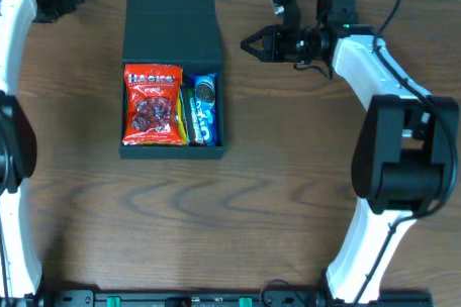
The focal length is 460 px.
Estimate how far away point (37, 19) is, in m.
0.804
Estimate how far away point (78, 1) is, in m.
0.789
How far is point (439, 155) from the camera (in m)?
0.515
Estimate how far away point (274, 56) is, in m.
0.814
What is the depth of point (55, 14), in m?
0.805
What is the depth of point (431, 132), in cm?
54.8
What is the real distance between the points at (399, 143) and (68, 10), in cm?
57.3
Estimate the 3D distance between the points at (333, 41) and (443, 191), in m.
0.270
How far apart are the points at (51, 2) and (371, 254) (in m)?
0.603
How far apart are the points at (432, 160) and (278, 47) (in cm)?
36.5
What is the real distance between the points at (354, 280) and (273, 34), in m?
0.417
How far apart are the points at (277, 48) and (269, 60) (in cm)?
2.4
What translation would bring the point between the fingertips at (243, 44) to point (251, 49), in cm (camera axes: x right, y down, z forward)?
1.2, 1.3, -2.1
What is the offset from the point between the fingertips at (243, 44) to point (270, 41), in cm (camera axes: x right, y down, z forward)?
3.9, 0.6, -6.7
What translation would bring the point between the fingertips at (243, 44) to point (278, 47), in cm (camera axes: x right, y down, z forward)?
4.8, 2.1, -9.0
